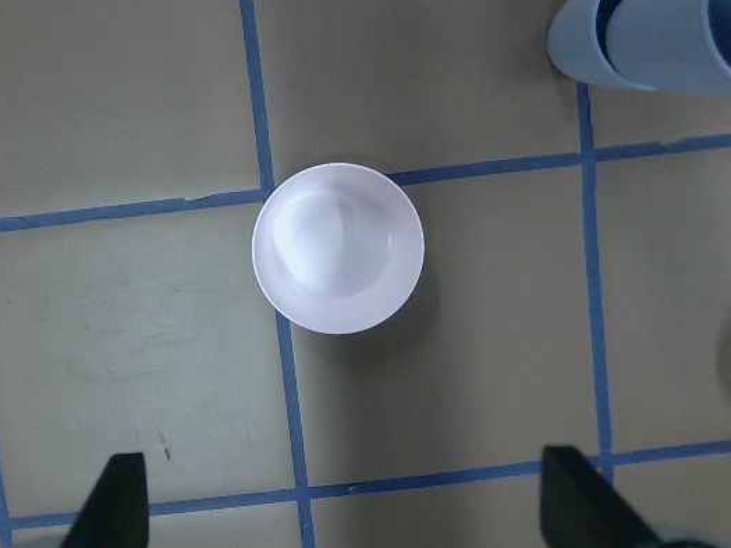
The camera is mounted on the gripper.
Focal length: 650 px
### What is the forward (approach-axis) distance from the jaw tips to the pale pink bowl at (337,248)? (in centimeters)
~33.2 centimeters

